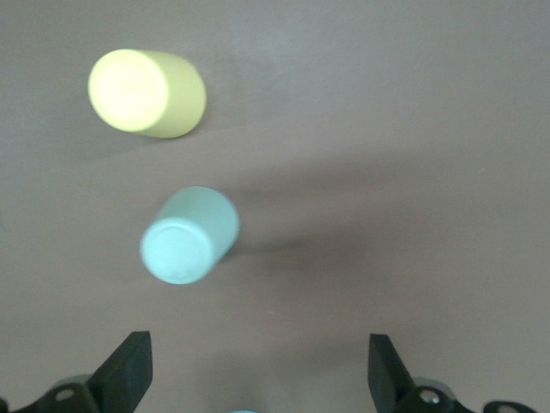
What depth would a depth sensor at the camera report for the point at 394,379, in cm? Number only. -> 11.3
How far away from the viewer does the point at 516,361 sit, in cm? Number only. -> 39.6
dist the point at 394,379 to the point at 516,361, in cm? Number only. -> 38.4
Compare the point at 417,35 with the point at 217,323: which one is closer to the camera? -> point at 417,35
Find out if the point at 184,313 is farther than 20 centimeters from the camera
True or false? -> true
